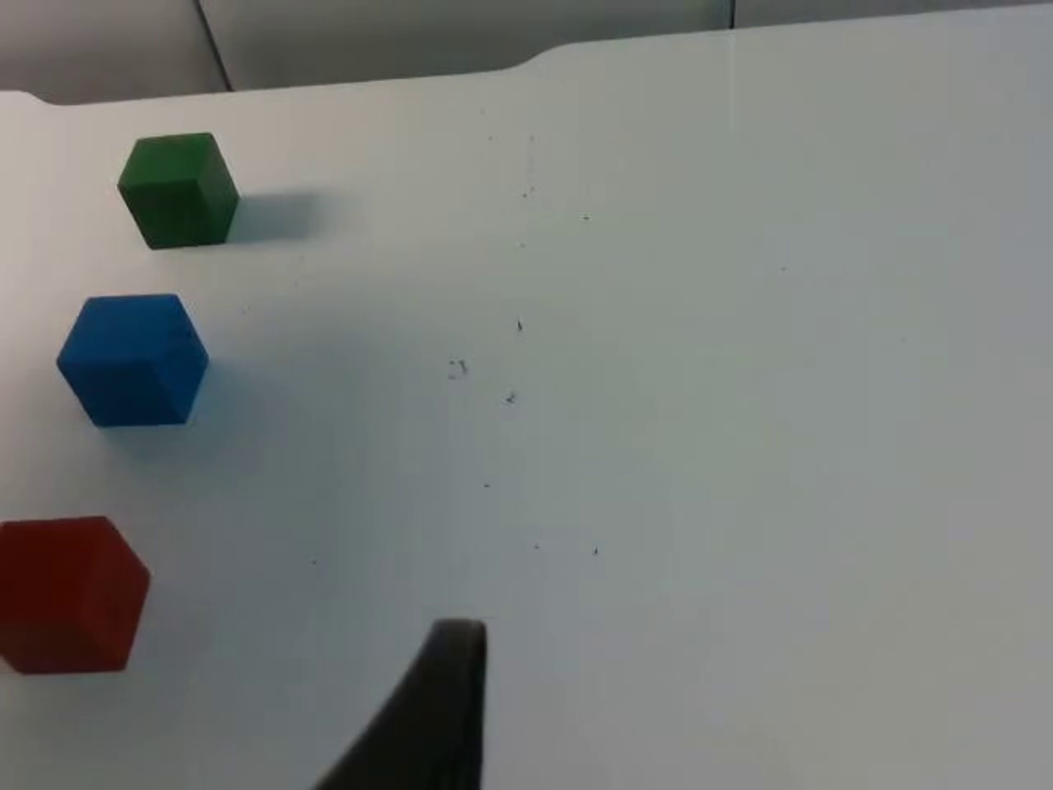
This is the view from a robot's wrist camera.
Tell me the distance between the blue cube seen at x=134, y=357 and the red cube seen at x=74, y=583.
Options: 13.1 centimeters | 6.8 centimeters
13.1 centimeters
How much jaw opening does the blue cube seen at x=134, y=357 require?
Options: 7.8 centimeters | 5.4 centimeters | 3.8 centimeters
7.8 centimeters
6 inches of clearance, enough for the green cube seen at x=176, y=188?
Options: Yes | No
Yes
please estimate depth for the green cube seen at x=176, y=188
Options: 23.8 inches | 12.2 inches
23.8 inches
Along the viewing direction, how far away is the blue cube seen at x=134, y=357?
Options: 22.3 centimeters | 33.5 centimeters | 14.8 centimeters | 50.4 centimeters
50.4 centimeters
